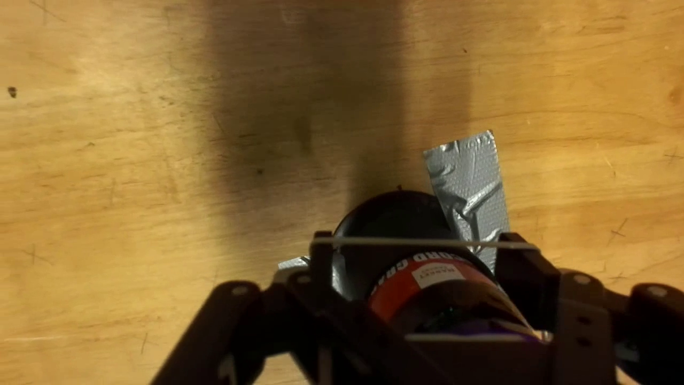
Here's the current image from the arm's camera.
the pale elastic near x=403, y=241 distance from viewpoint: 22.6cm
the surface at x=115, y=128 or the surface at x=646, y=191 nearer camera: the surface at x=115, y=128
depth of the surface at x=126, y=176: 24.1cm
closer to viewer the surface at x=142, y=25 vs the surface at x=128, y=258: the surface at x=142, y=25
